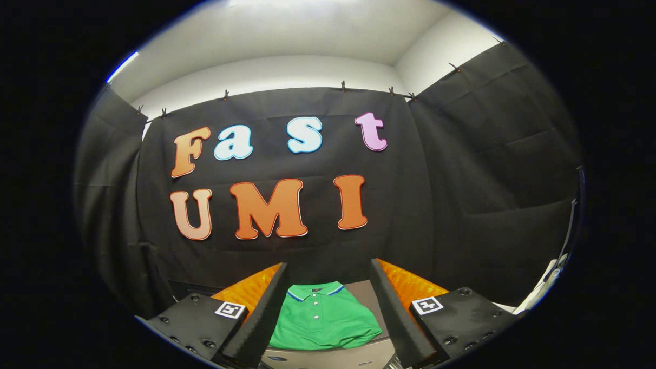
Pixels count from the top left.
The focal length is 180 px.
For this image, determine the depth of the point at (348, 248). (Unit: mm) Maybe 872 mm.
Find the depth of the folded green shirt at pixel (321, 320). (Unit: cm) 26.8 cm, roughly.
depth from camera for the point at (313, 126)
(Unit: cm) Somewhere near 98.4 cm.
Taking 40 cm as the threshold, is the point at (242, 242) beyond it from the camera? Yes.
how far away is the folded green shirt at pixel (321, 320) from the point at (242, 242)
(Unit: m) Straight line: 0.680 m.
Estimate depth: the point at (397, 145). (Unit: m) 1.047 m or so.
